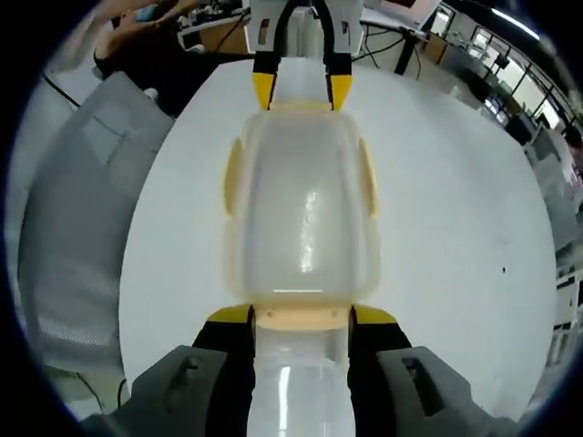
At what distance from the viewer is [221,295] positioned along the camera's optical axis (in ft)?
0.566

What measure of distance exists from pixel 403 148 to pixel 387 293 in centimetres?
20.6

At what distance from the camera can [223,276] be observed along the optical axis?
179 mm

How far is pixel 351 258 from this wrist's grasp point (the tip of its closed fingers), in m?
0.072

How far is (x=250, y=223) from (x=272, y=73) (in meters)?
0.150

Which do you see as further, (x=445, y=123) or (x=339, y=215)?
(x=445, y=123)

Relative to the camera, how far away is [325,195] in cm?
20.9

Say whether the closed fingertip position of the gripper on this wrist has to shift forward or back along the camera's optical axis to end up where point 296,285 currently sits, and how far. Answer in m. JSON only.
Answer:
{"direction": "forward", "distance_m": 0.046}

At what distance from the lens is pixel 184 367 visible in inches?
1.72

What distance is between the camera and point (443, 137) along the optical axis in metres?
0.264

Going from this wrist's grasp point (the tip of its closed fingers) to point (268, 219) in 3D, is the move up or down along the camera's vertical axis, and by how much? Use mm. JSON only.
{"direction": "up", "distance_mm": 57}

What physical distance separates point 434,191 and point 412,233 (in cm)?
8.2

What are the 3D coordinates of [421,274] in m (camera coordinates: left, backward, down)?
(-0.139, -0.181, 0.060)

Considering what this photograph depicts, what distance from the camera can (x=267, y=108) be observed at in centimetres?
16.7

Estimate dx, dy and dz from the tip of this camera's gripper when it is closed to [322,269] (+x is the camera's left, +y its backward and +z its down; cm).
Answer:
(-1.2, -5.0, -1.0)

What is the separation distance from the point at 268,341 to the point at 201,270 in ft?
0.325

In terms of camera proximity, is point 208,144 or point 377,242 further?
point 208,144

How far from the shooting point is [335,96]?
0.154 m

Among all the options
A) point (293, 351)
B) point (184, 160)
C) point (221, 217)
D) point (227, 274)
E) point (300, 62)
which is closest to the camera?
point (293, 351)

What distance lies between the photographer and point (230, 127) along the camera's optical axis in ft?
0.822

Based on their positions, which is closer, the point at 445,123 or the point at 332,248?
the point at 332,248

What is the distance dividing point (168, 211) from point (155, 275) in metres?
0.081

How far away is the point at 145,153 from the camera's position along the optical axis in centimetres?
22.9

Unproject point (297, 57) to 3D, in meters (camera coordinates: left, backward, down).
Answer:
(0.003, -0.349, -0.405)

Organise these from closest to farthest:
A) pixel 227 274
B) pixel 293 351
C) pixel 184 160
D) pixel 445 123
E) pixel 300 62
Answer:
pixel 293 351 < pixel 227 274 < pixel 184 160 < pixel 445 123 < pixel 300 62

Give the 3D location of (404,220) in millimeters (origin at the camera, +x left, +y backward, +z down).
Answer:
(-125, -203, -1)

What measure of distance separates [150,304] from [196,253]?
0.093m
